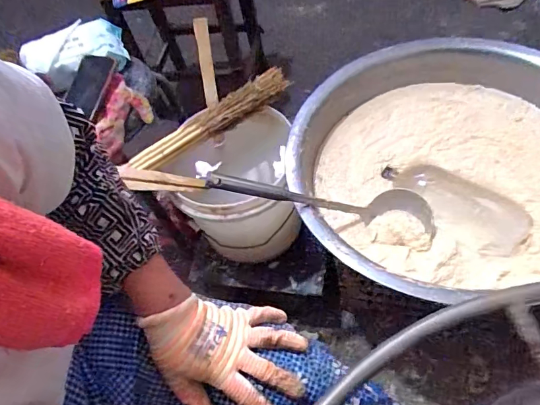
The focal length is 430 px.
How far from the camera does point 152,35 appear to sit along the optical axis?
148.5cm

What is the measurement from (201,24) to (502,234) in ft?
2.128

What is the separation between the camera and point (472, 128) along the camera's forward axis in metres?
0.793

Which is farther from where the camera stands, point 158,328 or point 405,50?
point 405,50

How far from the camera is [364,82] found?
871 millimetres

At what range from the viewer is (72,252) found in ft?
0.872

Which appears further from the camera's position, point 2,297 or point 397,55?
point 397,55

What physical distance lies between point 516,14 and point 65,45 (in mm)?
1386

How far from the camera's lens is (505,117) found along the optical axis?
79.5 centimetres

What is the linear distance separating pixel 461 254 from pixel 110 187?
1.762 feet

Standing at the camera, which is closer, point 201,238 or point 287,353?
point 287,353

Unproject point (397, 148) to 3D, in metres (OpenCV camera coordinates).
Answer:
(0.237, -0.100, 0.806)

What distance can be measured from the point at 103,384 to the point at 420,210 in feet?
1.718

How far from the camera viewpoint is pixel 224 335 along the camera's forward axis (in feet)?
1.488

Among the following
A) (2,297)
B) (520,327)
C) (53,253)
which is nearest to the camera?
(2,297)

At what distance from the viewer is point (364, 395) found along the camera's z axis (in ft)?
1.572

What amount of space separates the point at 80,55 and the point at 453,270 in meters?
0.768

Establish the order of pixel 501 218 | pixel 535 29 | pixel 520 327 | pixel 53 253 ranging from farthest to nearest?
pixel 535 29 → pixel 501 218 → pixel 520 327 → pixel 53 253

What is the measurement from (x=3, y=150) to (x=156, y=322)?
0.236 metres

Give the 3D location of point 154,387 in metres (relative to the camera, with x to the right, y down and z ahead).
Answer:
(-0.124, 0.199, 0.465)

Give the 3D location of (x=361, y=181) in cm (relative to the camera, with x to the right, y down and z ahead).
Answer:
(16.6, -3.9, 78.5)

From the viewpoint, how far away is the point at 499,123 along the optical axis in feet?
2.589

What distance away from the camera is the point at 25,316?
0.235 meters
